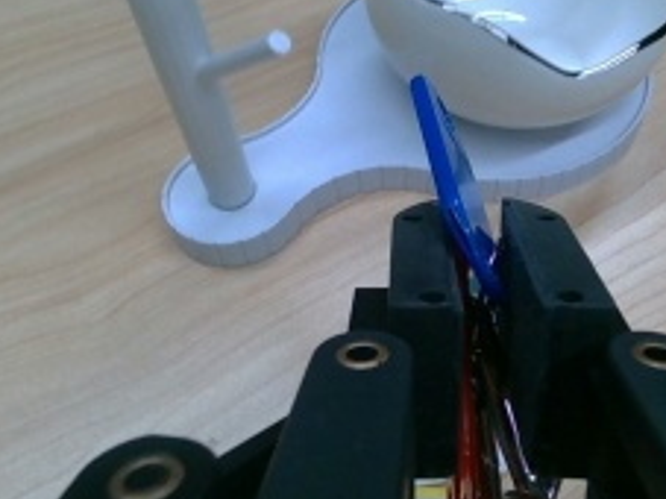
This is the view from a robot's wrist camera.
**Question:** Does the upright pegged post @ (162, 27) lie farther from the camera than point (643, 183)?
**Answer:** No.

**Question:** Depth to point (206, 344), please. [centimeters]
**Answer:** 25.5 cm.

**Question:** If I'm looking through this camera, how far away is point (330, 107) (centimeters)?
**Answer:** 30.2 cm.

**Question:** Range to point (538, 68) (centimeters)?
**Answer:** 22.0 cm.

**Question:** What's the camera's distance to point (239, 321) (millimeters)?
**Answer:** 259 mm.

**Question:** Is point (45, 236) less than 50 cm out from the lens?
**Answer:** Yes.

